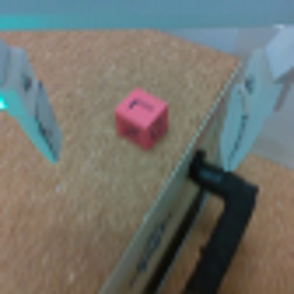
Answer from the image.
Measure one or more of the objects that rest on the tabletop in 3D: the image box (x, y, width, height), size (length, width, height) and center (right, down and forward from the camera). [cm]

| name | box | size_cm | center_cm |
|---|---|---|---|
| pink cube | [116, 88, 52, 62] | [3.8, 3.7, 3.7] | [-0.4, -2.4, 33.6] |

